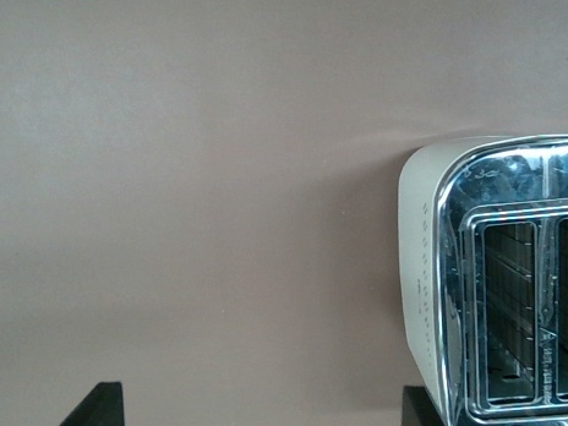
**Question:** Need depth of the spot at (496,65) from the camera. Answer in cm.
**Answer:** The depth is 48.2cm.

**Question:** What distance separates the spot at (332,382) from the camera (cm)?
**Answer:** That's 54.4cm.

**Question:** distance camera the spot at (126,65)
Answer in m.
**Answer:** 0.505m from the camera.

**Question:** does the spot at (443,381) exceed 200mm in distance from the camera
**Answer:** yes

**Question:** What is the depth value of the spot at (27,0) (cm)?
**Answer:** The spot at (27,0) sits about 50.2cm away.

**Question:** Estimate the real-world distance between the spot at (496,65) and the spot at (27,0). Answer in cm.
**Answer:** Straight line: 49.1cm.

